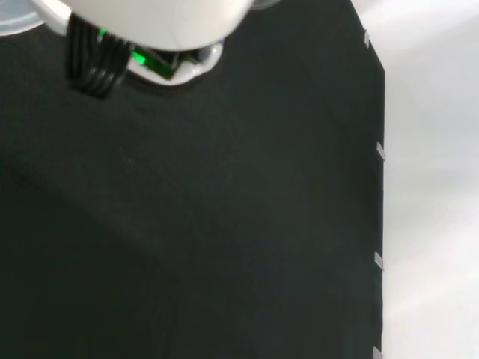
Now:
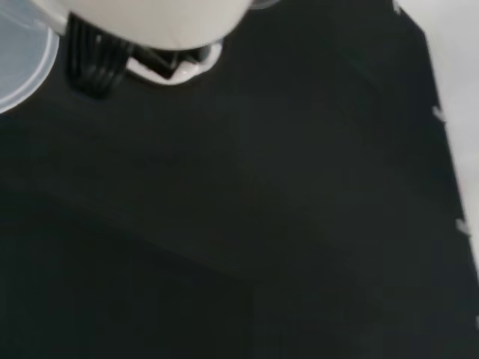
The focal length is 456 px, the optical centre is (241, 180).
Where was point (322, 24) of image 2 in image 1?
[301, 37]
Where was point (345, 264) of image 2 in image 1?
[273, 274]
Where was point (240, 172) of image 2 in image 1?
[198, 160]
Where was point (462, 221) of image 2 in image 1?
[380, 255]
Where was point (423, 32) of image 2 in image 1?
[383, 71]
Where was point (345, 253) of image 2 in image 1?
[276, 263]
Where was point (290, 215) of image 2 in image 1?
[234, 215]
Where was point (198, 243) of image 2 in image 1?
[142, 223]
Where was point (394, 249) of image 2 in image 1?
[318, 269]
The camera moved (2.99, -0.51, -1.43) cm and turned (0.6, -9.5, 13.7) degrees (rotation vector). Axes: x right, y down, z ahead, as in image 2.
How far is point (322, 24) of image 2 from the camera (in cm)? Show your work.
Match in image 1: (301, 37)
Lens distortion: small
Without the rotation = (301, 37) rotated by (-0.6, 9.5, -13.7) degrees = (343, 18)
Disparity in x = 343 - 322 = 21 px
Pixels from centre = 343 - 241 = 102 px
Depth = (focal length * move right - pixels from centre * move ahead) / disparity = (456 * 2.99 - 102 * (-1.43)) / 21 = (1363.44 - (-145.86)) / 21 = 1509.3 / 21 = 71.9 cm
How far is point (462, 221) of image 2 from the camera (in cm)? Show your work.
Match in image 1: (380, 255)
Lens distortion: small
Without the rotation = (380, 255) rotated by (-0.6, 9.5, -13.7) degrees = (483, 218)
Disparity in x = 483 - 462 = 21 px
Pixels from centre = 483 - 241 = 242 px
Depth = (focal length * move right - pixels from centre * move ahead) / disparity = (456 * 2.99 - 242 * (-1.43)) / 21 = (1363.44 - (-346.06)) / 21 = 1709.5 / 21 = 81.4 cm
